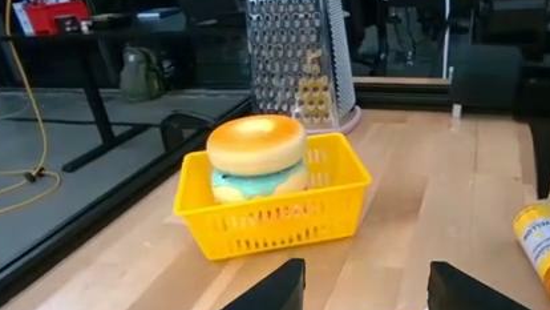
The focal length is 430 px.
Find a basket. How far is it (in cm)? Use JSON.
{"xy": [310, 217], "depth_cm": 34.3}
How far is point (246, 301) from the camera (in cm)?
7.9
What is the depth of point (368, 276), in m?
0.327
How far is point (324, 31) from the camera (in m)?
0.520
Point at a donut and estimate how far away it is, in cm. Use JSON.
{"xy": [257, 144], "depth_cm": 33.4}
